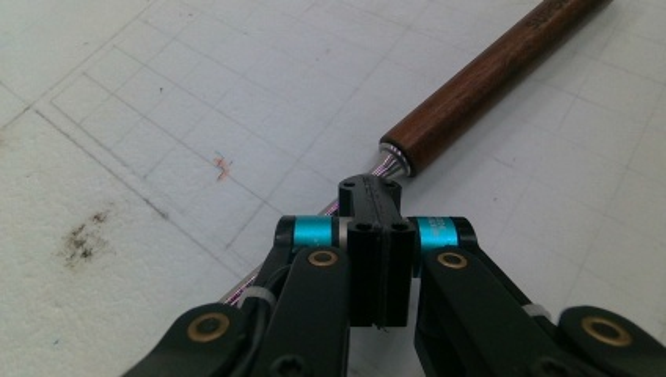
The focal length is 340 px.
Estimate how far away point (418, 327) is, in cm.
7.4
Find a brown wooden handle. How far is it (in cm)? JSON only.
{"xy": [486, 77], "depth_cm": 12.2}
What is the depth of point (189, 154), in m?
0.13
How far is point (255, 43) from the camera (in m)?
0.15
